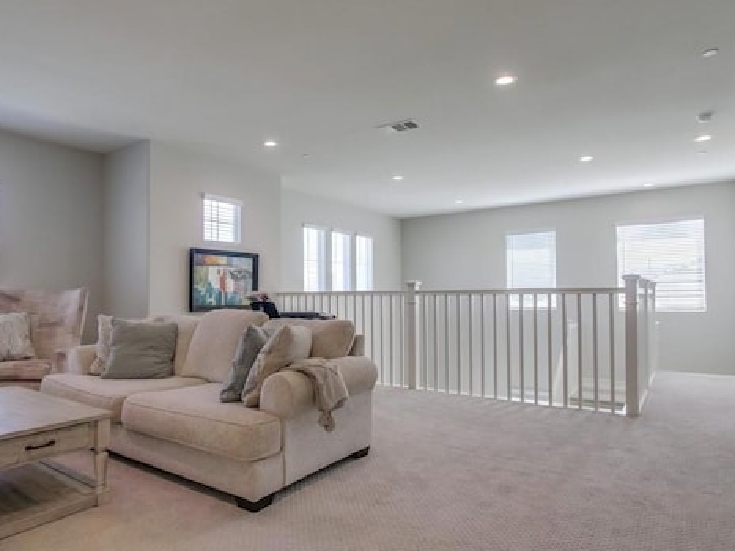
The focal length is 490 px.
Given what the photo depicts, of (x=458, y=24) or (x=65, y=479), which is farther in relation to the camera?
(x=458, y=24)

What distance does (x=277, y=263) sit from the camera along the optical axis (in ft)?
21.0

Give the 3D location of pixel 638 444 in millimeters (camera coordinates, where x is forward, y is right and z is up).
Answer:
(3393, 1795, -1136)

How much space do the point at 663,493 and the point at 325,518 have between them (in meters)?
1.73

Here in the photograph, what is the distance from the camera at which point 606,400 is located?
7.16 meters

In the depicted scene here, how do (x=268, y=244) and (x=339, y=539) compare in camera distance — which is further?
(x=268, y=244)

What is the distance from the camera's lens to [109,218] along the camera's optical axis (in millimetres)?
5295

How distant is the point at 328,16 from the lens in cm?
285

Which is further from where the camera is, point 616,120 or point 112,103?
point 616,120

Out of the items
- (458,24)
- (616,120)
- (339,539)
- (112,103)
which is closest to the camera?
(339,539)

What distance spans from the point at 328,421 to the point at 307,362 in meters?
0.32

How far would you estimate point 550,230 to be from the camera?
8.56 meters

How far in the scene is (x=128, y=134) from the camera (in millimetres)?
4745

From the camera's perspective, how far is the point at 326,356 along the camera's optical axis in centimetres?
296

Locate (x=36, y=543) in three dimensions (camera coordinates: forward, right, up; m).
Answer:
(1.88, -1.37, -1.11)

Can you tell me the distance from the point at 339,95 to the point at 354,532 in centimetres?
319

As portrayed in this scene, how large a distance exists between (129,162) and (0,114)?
123 cm

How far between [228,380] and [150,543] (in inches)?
35.6

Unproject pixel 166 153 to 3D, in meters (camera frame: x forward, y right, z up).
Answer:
(5.09, -2.17, 1.30)

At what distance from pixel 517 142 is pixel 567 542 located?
415cm

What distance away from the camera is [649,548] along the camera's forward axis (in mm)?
2014

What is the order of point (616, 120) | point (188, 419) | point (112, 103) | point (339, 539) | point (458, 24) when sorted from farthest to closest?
point (616, 120) > point (112, 103) > point (458, 24) > point (188, 419) > point (339, 539)

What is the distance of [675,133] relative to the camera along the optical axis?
508cm
